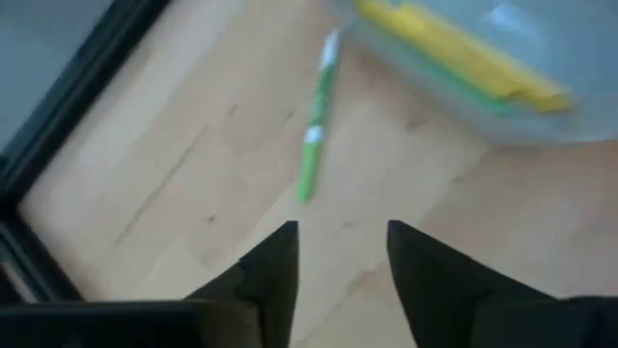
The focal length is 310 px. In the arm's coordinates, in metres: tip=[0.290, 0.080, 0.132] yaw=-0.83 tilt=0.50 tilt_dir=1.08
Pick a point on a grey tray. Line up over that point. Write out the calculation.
Grey tray: at (540, 48)
Going straight down, the gripper lands at: (357, 221)
Offset right in the picture ≈ 0.135 m
Offset up in the picture ≈ 0.124 m
Picture right, in the arm's axes = (cos(yaw), sin(yaw)) = (cos(-0.83), sin(-0.83)) = (0.675, -0.738)
Picture up, in the arm's axes = (-sin(yaw), cos(yaw)) = (0.738, 0.675)
Move = offset right × picture right + offset up × picture up = 0.135 × (0.675, -0.738) + 0.124 × (0.738, 0.675) = (0.183, -0.016) m
New position = tip + move = (0.290, 0.080) + (0.183, -0.016) = (0.473, 0.064) m
Length of the move = √(0.183² + (-0.016)²) = 0.184 m
Already lined up (within 0.02 m)? 0.184 ≥ 0.02, so no
